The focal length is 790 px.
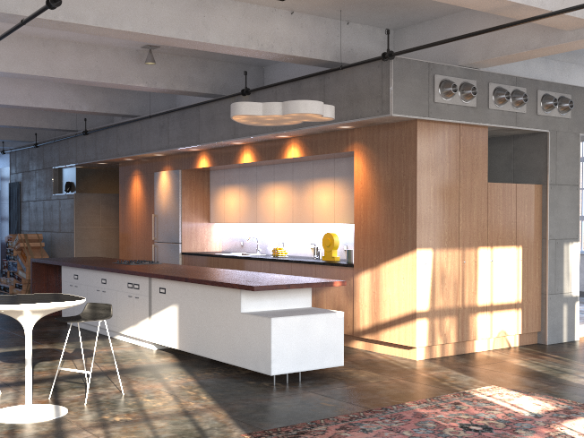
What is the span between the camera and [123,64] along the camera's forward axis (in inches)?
433

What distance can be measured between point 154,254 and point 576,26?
8654mm

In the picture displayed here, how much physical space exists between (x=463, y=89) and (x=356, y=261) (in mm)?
2402

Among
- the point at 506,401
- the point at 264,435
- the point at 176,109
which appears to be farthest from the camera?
the point at 176,109

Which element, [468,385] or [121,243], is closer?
[468,385]

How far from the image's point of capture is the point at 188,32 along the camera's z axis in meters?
8.30

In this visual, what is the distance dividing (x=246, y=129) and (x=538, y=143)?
3.84 meters

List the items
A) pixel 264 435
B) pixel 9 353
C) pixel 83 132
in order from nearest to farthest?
pixel 264 435 → pixel 9 353 → pixel 83 132

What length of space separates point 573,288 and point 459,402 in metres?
4.32

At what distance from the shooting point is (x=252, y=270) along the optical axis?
11.6m

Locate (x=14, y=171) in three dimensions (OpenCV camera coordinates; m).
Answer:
(-6.77, -1.16, 19.27)

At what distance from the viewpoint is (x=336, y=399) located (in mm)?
7016

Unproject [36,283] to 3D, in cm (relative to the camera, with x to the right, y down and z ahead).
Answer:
(-419, 106, 1290)

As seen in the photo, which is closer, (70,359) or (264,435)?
(264,435)

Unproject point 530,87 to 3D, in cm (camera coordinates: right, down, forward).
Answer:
(295, -163, 991)

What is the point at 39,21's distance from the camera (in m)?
7.49

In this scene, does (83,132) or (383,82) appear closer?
(383,82)

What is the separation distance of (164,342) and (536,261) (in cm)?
478

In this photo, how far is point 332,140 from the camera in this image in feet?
33.2

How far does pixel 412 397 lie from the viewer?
710 cm

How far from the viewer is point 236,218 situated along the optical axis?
1301 centimetres

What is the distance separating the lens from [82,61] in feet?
34.9

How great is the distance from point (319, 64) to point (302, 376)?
3.82 meters
